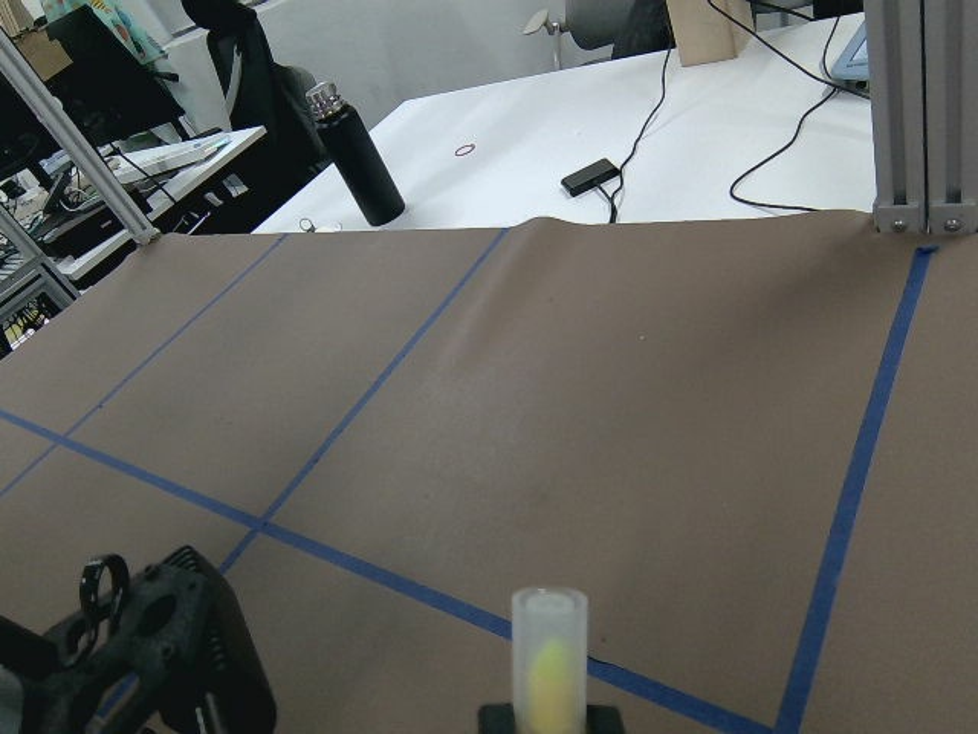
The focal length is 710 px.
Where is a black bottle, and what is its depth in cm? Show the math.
Location: (344, 136)
Edges: (334, 162), (371, 143)
Size in the image = sqrt((371 - 334)^2 + (162 - 143)^2) = 42 px
Physical size: about 6.5 cm
Depth = focal length * physical size / size in the image = 710 * 6.5 / 42 = 109.9 cm
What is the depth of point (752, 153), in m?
0.892
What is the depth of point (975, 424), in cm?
38.4
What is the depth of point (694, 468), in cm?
43.7
